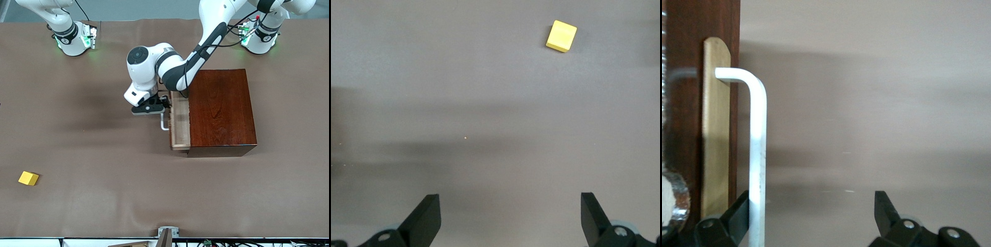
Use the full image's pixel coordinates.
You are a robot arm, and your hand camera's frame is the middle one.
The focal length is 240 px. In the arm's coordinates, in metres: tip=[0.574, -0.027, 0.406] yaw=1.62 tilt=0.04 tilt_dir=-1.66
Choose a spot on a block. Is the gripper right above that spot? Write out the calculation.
Block: pixel (562, 36)
Where the gripper would land: (527, 115)
Error right in the picture: about 0.078 m
Error up in the picture: about 0.174 m
Picture right, in the arm's axes = (cos(yaw), sin(yaw)) = (cos(1.62), sin(1.62)) = (-0.049, 0.999)
Picture up, in the arm's axes = (-sin(yaw), cos(yaw)) = (-0.999, -0.049)
Move = error right * picture right + error up * picture up = 0.078 * (-0.049, 0.999) + 0.174 * (-0.999, -0.049) = (-0.178, 0.069) m
Target = tip + move = (0.574, -0.027) + (-0.178, 0.069) = (0.396, 0.042) m
Distance to move = sqrt((-0.178)^2 + 0.069^2) = 0.191 m
Lined up (within 0.02 m)? 0.191 >= 0.02, so no
